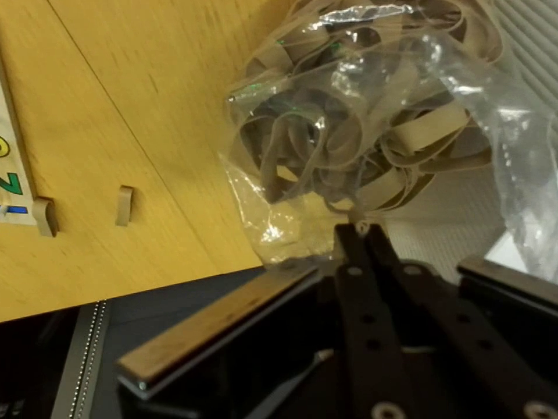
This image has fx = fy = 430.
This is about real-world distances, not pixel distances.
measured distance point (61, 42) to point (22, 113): 8 centimeters.
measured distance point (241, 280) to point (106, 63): 32 centimeters.
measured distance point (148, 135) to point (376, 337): 34 centimeters.
